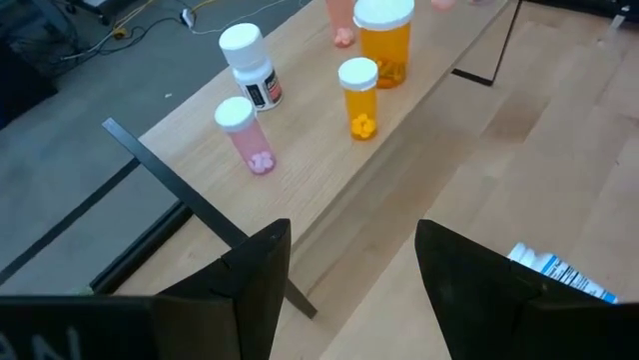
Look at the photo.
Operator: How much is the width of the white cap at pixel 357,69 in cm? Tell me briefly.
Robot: My estimate is 2.6 cm.
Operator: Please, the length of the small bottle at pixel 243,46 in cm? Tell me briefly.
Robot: Roughly 7.2 cm at its longest.
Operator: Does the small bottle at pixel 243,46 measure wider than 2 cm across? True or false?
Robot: True
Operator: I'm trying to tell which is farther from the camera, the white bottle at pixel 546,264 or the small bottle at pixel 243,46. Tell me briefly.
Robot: The white bottle lies farther out.
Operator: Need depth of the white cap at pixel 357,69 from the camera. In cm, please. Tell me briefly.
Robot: That's 21.7 cm.
